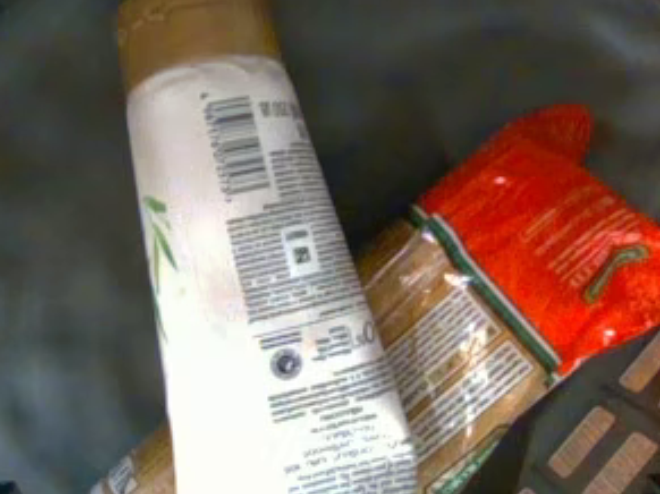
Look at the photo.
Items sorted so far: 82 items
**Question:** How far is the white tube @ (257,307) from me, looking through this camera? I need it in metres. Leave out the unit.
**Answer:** 0.198

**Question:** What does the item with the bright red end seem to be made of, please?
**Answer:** Its wrapper seems to be made of thin, shiny plastic film.

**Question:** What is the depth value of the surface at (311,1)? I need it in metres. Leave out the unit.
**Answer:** 0.253

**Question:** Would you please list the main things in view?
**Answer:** A white tube, a red and brown packet, and part of a dark object with brown panels.

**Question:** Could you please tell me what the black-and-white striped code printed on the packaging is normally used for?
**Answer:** It is a barcode, normally scanned to identify a product.

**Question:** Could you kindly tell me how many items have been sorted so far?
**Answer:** So far, 82 items have been sorted.

